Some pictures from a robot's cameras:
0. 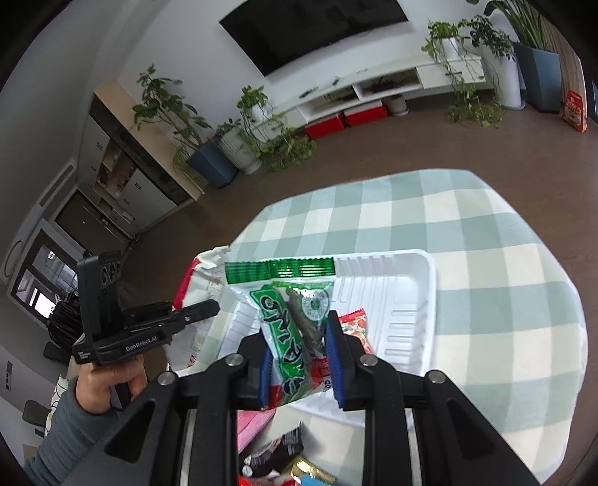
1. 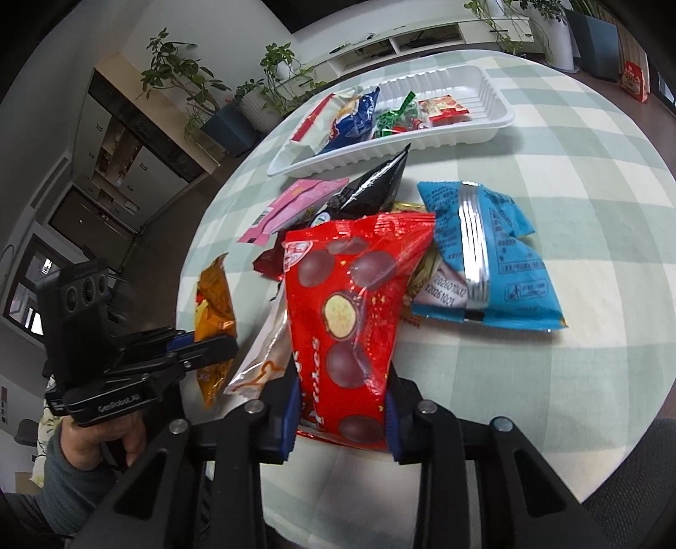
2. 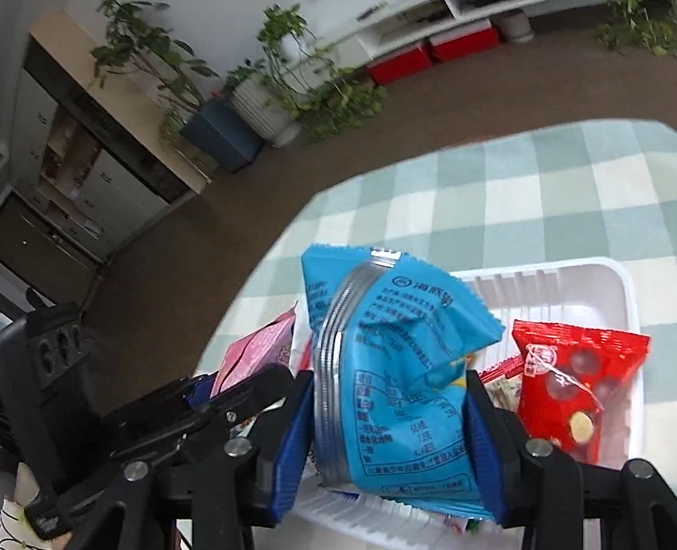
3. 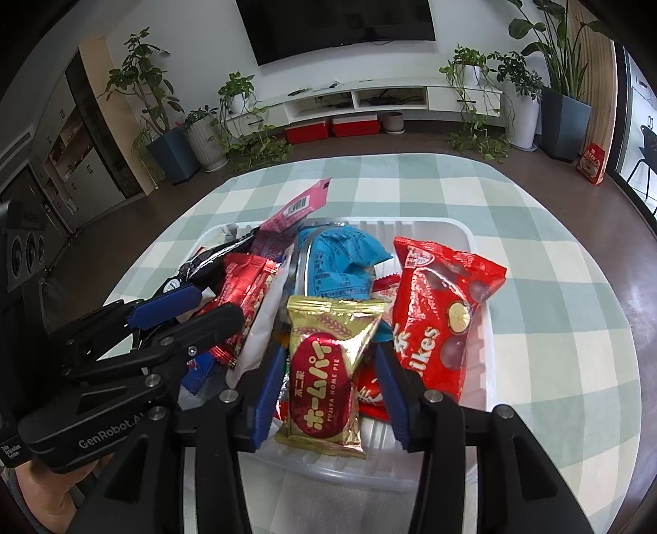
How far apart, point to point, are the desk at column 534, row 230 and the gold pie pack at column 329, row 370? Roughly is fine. 10in
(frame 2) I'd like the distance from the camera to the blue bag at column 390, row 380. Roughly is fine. 4in
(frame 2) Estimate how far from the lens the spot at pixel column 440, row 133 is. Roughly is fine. 49in
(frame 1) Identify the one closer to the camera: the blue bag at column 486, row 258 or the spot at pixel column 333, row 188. the blue bag at column 486, row 258
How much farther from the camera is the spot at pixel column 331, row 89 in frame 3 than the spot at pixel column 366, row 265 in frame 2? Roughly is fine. 47in
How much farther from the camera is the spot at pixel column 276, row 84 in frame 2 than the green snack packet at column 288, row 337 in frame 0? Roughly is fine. 67in
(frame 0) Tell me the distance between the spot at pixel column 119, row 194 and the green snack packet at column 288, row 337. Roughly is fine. 179in
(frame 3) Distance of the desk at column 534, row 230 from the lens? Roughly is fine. 8in
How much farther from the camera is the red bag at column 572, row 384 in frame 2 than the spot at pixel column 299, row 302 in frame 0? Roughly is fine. 1in
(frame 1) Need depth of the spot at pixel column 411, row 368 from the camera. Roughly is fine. 5in
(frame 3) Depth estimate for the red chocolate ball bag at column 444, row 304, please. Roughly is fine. 4in
